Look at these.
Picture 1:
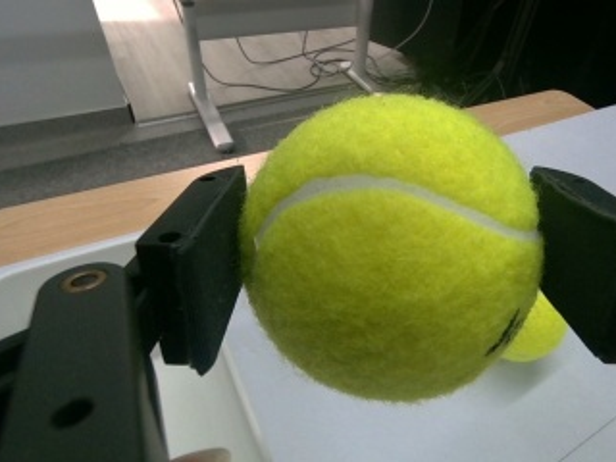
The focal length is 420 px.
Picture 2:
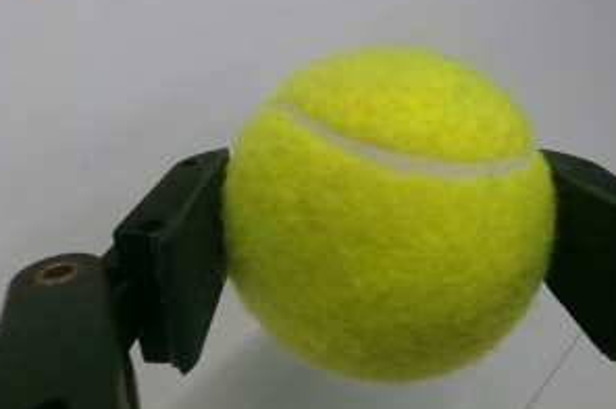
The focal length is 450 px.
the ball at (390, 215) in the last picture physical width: 3 inches
